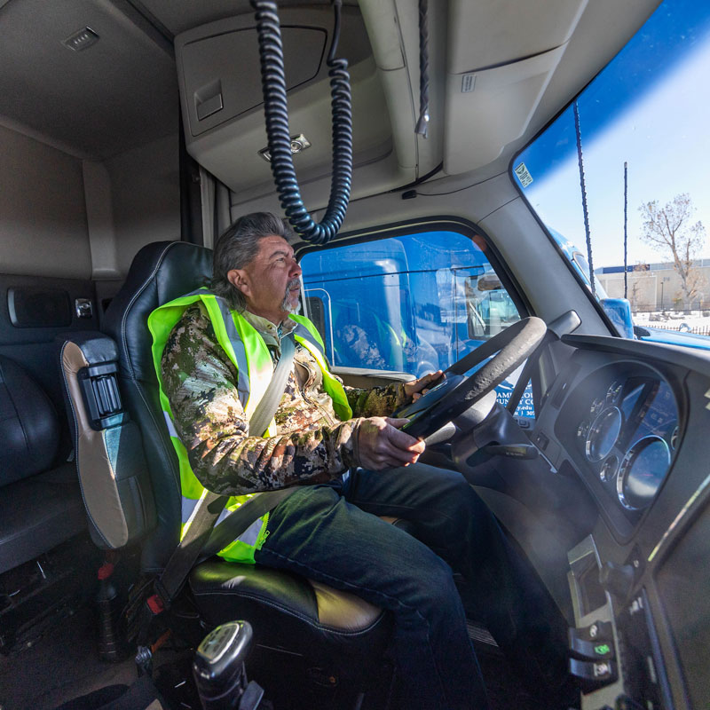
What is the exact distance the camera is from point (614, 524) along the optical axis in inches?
38.4

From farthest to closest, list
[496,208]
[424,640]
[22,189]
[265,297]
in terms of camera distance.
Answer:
[22,189]
[496,208]
[265,297]
[424,640]

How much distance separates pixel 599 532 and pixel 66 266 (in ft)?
9.67

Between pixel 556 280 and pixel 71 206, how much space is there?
2798 millimetres

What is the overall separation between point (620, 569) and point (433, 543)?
2.15 feet

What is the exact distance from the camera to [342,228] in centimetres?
217

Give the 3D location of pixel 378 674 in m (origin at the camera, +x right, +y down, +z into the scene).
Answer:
(0.06, 0.81, 1.06)

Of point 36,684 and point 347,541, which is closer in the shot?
point 347,541

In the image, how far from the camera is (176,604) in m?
1.27

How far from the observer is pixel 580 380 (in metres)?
1.36

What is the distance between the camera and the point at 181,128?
81.7 inches

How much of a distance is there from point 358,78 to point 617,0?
2.70ft

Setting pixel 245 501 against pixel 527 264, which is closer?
pixel 245 501

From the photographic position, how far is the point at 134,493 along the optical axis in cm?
127

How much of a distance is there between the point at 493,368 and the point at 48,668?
80.6 inches

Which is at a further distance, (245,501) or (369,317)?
(369,317)

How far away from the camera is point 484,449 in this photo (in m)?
1.41

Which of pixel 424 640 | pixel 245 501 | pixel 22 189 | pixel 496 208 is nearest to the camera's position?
pixel 424 640

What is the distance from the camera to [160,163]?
8.37 ft

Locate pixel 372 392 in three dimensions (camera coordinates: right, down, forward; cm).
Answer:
(7, 16, 175)

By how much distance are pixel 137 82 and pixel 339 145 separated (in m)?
1.61

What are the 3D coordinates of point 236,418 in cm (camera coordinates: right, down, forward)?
(-32, 17, 113)

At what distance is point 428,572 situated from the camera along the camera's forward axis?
105 centimetres
